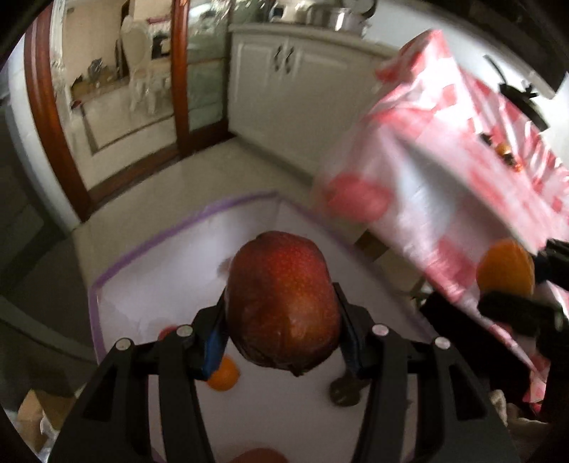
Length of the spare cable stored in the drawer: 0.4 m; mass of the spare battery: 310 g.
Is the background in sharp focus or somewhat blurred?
Somewhat blurred
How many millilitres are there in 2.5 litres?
2500 millilitres
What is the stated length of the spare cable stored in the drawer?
The stated length of the spare cable is 0.4 m.
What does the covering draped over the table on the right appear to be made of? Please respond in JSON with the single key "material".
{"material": "fabric"}
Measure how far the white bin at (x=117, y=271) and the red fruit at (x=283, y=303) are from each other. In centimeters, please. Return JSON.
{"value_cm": 18.0}
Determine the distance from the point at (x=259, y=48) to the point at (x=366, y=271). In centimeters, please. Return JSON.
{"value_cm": 108.6}
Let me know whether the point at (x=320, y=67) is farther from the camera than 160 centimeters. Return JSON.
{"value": false}
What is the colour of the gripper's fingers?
Black
